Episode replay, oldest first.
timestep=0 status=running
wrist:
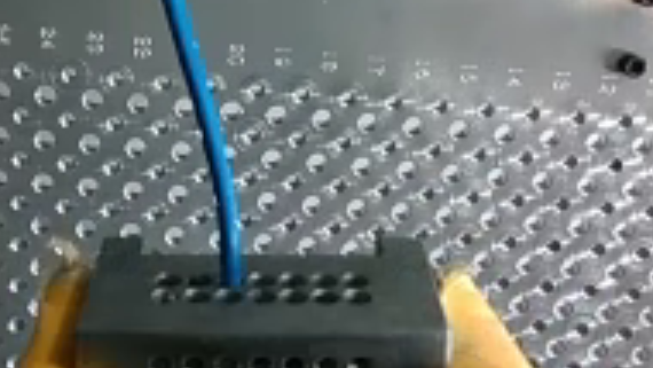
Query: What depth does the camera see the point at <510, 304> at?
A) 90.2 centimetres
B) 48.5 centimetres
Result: B)
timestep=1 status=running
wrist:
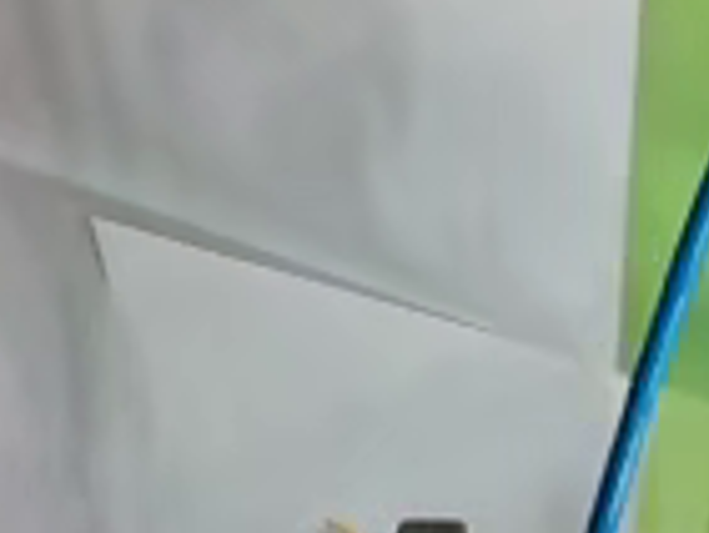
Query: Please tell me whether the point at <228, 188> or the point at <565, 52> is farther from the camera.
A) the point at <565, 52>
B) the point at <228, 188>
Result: B)
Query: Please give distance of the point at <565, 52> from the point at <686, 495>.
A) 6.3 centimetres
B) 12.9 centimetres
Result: B)
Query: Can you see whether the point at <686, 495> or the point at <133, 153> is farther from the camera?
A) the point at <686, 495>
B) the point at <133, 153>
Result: B)
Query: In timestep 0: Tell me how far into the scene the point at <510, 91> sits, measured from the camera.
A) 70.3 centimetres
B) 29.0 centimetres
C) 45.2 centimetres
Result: C)
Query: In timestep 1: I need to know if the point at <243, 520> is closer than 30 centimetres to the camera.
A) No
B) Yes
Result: A)
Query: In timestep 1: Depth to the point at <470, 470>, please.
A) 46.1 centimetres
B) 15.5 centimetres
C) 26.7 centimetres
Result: A)
